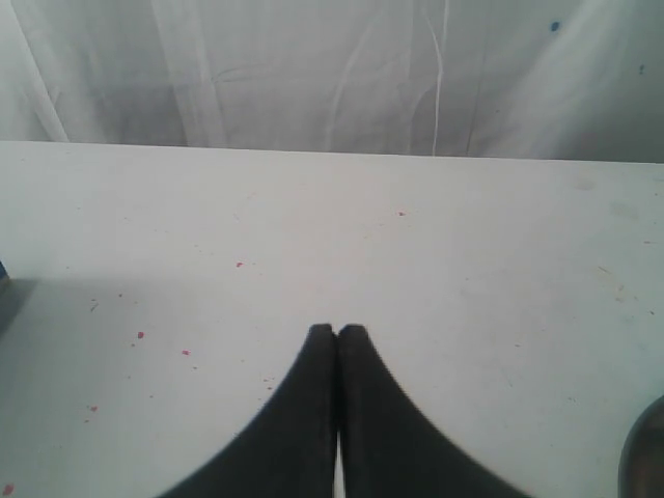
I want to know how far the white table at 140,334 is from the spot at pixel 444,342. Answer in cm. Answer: 25.3 cm.
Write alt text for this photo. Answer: A dark gripper reaches over a mostly bare white table dotted with small red marks, with a pale plastic sheet behind it.
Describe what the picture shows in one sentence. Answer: The picture shows a white tabletop with scattered red specks, a black gripper at the bottom centre, part of a dark rounded object at the lower right, and a translucent sheet hanging behind.
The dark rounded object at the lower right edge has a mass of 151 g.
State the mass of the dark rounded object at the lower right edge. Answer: The dark rounded object has a mass of 151 g.
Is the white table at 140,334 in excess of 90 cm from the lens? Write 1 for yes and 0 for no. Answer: 0
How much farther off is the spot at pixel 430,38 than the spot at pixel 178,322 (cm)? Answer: 27.0 cm.
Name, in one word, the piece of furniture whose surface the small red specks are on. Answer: Table
